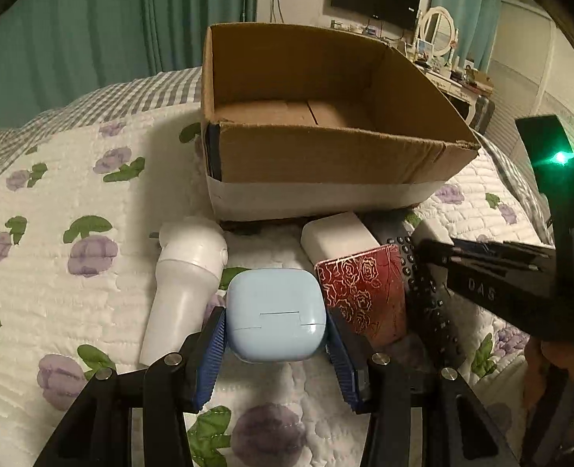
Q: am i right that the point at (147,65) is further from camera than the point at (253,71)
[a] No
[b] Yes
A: b
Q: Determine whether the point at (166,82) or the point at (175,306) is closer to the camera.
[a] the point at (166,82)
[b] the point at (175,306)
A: b
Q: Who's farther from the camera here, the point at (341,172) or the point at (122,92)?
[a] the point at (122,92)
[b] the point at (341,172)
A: a
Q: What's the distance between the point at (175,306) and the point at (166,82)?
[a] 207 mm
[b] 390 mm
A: b
